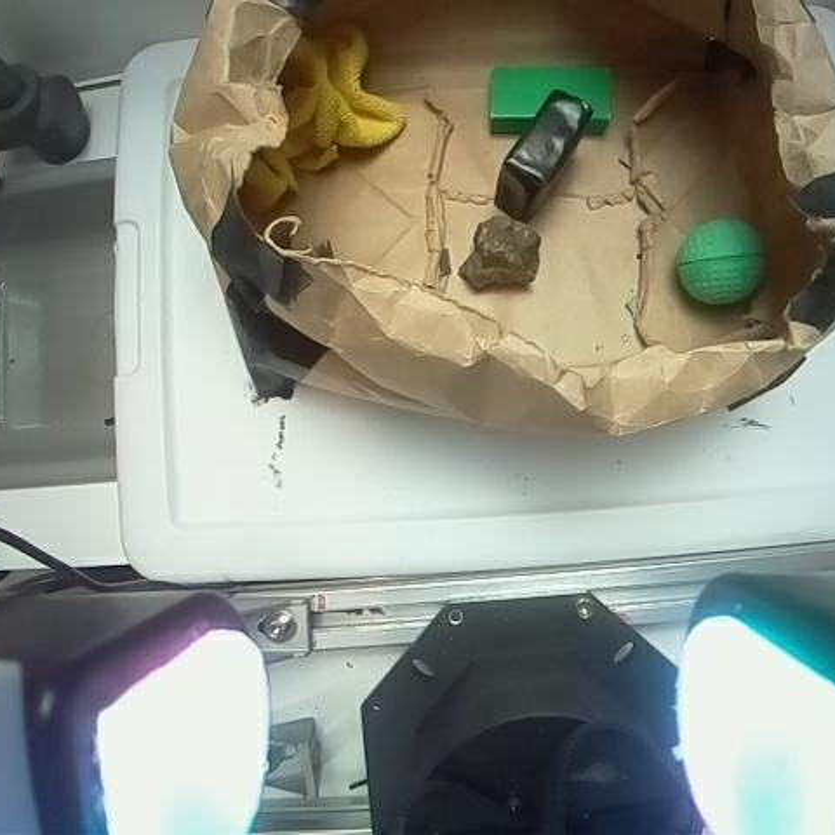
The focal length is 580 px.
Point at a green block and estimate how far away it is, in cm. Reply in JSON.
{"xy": [521, 87], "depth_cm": 28.8}
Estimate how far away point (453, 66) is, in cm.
30.0
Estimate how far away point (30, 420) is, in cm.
30.0
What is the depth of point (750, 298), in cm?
26.6
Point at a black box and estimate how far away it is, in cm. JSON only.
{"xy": [541, 152], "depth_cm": 26.3}
